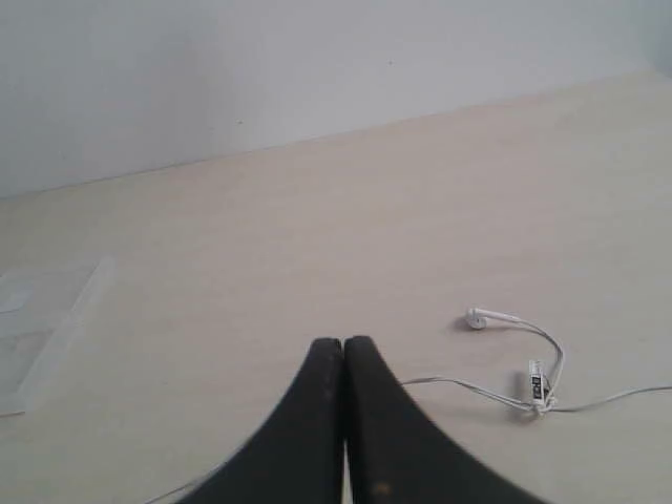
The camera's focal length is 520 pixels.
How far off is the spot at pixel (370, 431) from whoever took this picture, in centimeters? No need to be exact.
Around 8 centimeters
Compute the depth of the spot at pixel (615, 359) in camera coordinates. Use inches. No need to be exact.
Around 13 inches
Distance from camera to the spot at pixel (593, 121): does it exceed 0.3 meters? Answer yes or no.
Yes
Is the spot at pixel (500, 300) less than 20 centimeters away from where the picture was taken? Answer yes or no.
No
